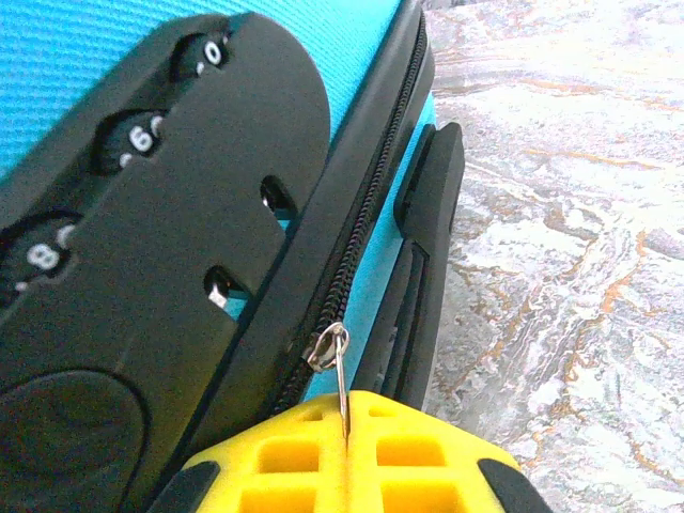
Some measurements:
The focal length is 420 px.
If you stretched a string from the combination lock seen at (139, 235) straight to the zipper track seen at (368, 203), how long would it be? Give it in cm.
~5.9 cm
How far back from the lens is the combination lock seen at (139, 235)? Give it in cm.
~5.1 cm
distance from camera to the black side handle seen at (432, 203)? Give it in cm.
~12.9 cm
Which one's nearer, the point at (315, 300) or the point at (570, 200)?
the point at (315, 300)
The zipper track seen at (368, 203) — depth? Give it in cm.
~10.0 cm
